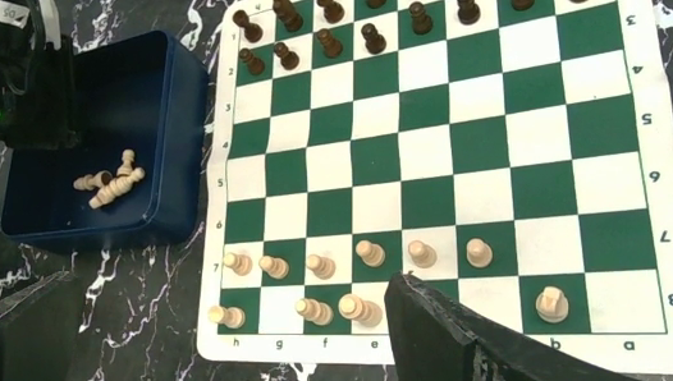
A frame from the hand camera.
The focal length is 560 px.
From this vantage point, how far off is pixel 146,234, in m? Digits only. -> 0.448
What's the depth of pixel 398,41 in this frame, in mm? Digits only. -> 455
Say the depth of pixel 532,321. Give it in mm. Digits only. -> 357
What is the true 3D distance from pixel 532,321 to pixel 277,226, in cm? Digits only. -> 19.5
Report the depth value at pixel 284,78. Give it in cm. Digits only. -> 48.5
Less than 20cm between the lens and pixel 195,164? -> No
